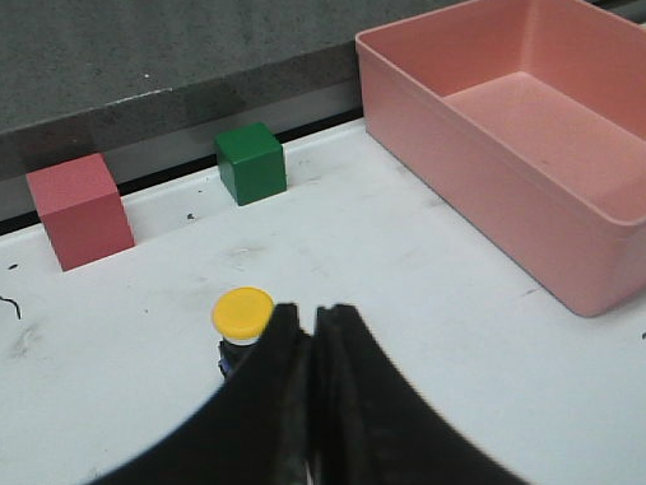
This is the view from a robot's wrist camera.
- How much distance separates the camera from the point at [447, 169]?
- roughly 529 mm
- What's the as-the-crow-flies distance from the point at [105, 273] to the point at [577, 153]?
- roughly 446 mm
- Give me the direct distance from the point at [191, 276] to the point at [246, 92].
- roughly 184 mm
